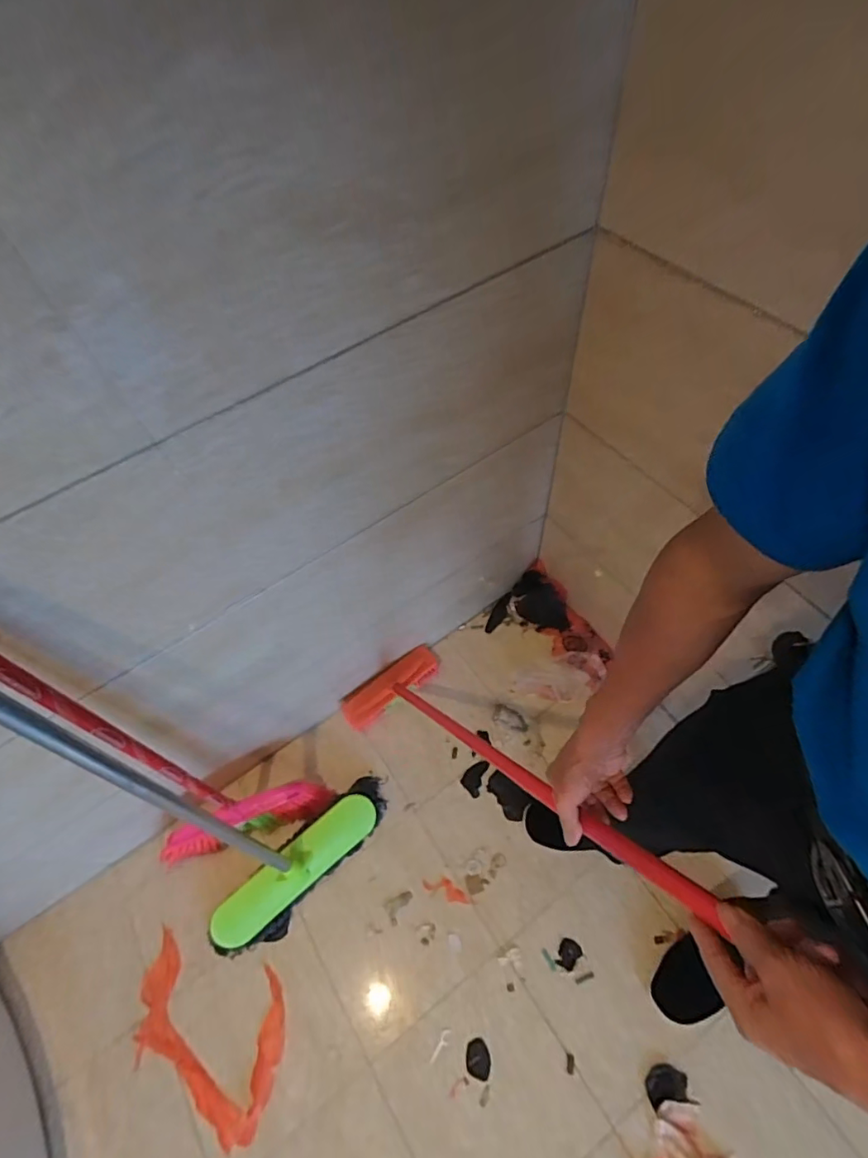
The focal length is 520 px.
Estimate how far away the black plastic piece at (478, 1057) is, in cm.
94.5
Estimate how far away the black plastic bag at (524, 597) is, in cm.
137.0
